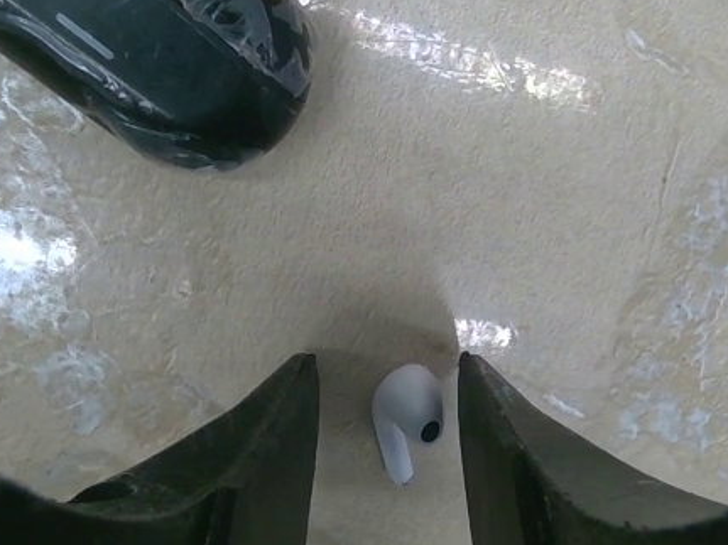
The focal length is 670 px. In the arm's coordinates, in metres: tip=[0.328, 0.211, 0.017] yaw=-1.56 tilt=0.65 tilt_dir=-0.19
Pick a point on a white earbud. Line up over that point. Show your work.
White earbud: pixel (407, 400)
Where the gripper would land: (384, 361)
Offset right in the picture: about 0.005 m
Offset up in the picture: about -0.008 m
Picture right, in the arm's axes = (cos(yaw), sin(yaw)) = (cos(-1.56), sin(-1.56)) = (0.011, -1.000)
Picture up, in the arm's axes = (-sin(yaw), cos(yaw)) = (1.000, 0.011)
Move = offset right * picture right + offset up * picture up = 0.005 * (0.011, -1.000) + (-0.008) * (1.000, 0.011) = (-0.008, -0.005) m
New position = tip + move = (0.328, 0.211) + (-0.008, -0.005) = (0.320, 0.206) m
Length of the move = sqrt((-0.008)^2 + (-0.005)^2) = 0.009 m
Lined up before moving (within 0.02 m)? 0.009 < 0.02, so yes
